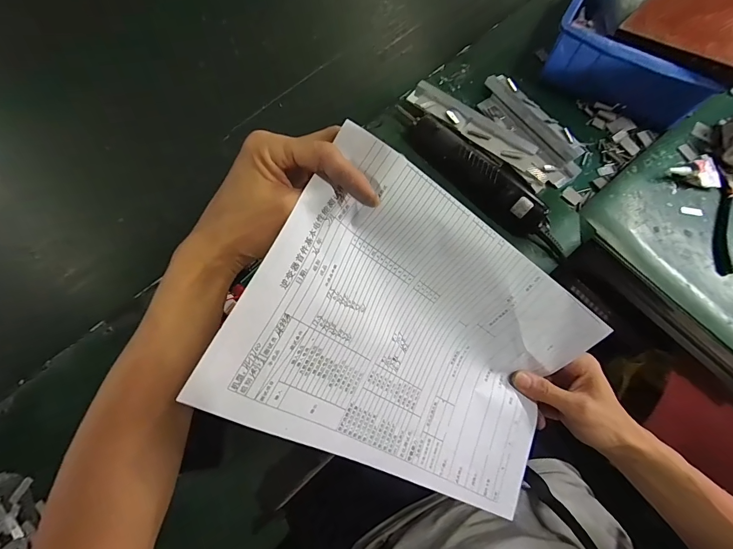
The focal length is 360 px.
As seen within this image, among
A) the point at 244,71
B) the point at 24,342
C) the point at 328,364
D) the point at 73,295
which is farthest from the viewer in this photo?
the point at 73,295

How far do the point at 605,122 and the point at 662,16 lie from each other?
0.383 ft

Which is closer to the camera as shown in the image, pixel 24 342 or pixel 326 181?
pixel 326 181

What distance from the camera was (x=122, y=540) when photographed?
8.39 inches

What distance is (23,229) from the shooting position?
90.6cm

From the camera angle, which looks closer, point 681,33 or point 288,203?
point 288,203

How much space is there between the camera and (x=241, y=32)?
1.767 ft

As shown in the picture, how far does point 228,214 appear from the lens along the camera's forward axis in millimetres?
229

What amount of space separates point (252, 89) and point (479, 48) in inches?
13.39

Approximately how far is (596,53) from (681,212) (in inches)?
8.61

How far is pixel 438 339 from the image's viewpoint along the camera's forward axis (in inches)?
11.89

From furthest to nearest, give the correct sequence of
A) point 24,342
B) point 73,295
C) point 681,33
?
point 73,295 → point 24,342 → point 681,33

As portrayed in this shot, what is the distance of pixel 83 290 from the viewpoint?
2.949ft

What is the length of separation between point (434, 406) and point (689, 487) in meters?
0.241

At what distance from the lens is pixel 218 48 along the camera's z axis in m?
0.530

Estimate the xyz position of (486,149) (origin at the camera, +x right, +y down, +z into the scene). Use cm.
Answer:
(15.2, -15.9, 45.1)

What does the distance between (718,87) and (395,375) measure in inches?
18.52

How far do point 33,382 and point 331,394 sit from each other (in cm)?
37.9

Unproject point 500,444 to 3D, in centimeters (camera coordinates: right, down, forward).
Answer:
(12.0, 15.2, 31.8)

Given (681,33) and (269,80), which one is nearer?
(681,33)

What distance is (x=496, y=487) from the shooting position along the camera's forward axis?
0.307 meters

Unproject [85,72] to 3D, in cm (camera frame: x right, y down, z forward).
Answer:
(-66.9, -48.1, 84.9)

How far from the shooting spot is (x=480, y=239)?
27.7cm
